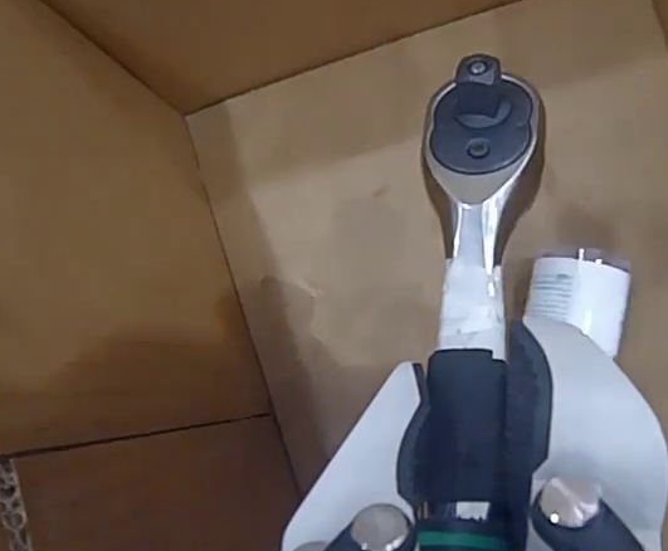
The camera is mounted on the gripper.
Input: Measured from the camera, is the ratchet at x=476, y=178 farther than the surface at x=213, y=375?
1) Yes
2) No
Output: 2
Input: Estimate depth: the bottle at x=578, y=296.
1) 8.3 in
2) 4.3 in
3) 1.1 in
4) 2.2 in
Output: 1
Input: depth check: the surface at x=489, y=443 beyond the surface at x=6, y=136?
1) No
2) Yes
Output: 1
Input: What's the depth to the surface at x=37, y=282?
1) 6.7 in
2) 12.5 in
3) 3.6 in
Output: 1
